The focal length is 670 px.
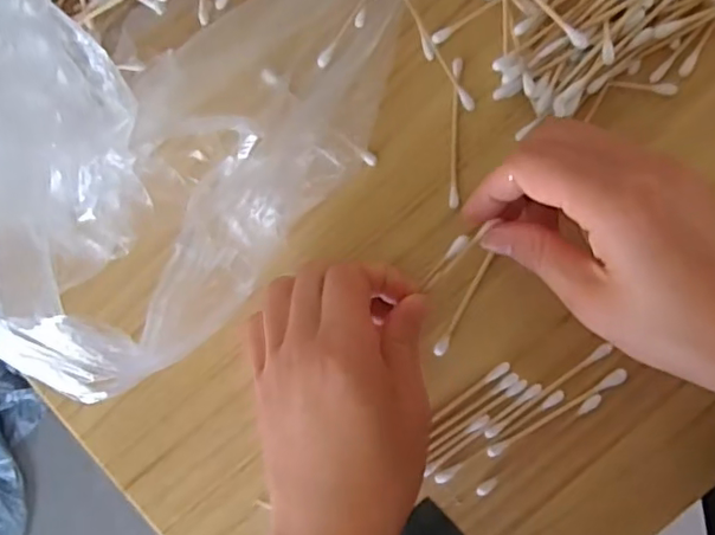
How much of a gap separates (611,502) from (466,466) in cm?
6.8

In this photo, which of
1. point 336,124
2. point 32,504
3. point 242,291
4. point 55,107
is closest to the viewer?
point 55,107

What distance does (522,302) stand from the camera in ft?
1.04

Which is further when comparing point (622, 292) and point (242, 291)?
point (242, 291)

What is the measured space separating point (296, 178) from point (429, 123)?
0.233 ft

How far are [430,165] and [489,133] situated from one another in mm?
32

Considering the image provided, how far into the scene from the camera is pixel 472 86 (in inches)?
12.53

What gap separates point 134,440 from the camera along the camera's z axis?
35.3cm

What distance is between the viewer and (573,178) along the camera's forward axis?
0.772 ft

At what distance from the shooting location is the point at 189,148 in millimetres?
324

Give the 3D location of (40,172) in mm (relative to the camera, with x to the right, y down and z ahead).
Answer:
(-127, -38, 268)

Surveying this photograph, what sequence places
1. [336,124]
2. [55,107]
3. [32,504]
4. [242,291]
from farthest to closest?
[32,504], [336,124], [242,291], [55,107]

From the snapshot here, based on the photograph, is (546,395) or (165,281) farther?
(546,395)

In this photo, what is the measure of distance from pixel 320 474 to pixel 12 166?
0.552ft

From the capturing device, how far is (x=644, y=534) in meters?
0.31

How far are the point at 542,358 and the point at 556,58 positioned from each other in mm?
137

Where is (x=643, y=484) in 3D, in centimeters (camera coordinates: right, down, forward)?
(13.2, 10.0, 30.8)

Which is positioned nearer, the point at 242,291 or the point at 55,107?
the point at 55,107

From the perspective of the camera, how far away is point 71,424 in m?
0.36

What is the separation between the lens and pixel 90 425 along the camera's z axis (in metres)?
0.36

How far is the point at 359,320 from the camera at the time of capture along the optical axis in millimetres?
274

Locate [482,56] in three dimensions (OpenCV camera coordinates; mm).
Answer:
(59, -100, 317)

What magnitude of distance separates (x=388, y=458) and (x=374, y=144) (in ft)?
0.49
